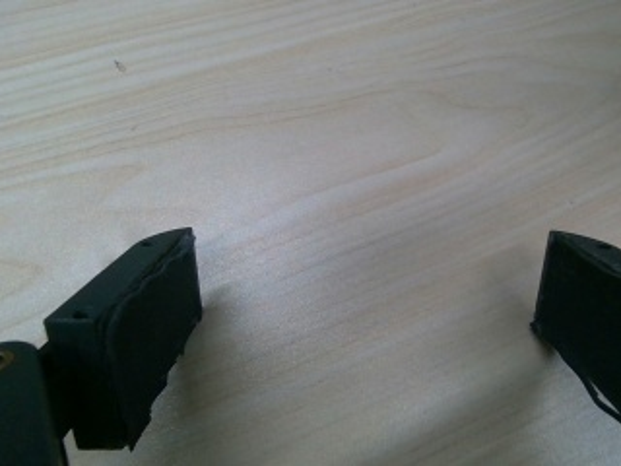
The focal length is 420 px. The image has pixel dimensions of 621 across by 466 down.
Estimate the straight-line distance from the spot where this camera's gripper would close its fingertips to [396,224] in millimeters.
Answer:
13

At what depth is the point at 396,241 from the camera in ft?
0.367

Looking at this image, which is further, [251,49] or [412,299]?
[251,49]

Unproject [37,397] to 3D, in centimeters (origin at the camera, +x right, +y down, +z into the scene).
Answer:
(-3.3, 2.0, 5.3)

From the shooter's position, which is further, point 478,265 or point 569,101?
point 569,101

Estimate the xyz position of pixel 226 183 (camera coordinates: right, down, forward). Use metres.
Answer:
(-0.024, -0.014, 0.123)

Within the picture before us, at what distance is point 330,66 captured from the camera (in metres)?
0.144

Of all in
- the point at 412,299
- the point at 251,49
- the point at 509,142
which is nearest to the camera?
the point at 412,299

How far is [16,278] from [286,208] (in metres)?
0.071

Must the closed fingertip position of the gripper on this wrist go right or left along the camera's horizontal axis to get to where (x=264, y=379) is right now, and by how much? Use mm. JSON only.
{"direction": "left", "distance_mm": 26}

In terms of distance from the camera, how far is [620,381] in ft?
0.221

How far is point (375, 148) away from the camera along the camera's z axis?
12.7 cm

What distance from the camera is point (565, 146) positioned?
12.4 centimetres

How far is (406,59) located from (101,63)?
0.105 meters

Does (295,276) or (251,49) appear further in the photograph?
(251,49)

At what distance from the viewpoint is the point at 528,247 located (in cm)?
10.9

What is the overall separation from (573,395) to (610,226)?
0.049 metres

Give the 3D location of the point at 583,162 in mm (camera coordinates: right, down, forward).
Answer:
(82, -21, 121)

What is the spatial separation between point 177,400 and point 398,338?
0.172ft

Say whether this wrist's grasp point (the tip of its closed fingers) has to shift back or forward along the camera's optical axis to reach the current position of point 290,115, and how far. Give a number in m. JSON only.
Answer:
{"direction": "forward", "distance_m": 0.021}

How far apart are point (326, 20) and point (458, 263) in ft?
0.341

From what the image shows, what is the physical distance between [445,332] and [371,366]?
0.020 meters

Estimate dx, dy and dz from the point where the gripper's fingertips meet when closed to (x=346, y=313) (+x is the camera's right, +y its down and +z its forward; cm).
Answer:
(-0.7, 1.2, -1.0)

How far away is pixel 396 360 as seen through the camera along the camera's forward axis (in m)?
0.097

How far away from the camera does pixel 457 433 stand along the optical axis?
3.52 inches

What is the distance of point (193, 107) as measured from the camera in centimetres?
13.7

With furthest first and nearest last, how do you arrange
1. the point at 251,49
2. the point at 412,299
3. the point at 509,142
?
the point at 251,49 > the point at 509,142 > the point at 412,299
